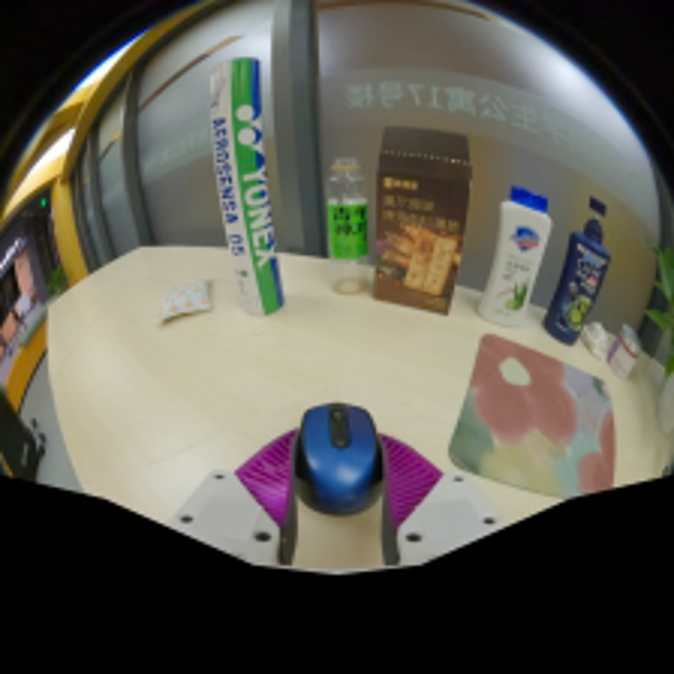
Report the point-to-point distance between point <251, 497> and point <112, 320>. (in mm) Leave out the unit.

579

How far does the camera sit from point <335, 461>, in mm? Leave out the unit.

118

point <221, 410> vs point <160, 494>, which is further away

point <221, 410>

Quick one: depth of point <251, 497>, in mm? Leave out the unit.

81

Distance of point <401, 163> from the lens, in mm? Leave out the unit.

261

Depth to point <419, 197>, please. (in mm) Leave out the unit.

278

